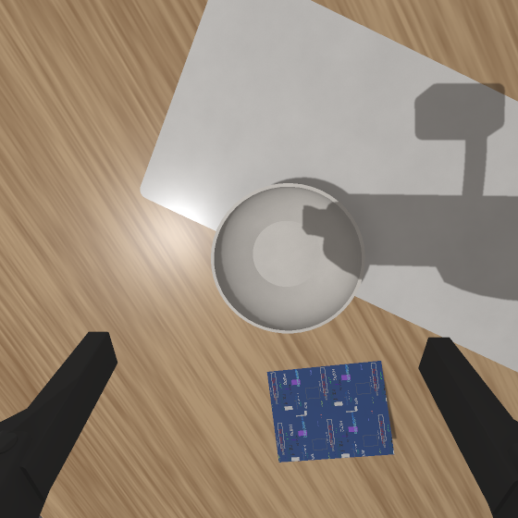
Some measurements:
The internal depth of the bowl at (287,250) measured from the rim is 33 mm.
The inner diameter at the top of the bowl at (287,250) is 128 mm.
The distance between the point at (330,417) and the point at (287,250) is 183 mm.
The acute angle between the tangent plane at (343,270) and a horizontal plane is 43°.
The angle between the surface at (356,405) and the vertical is 77°.
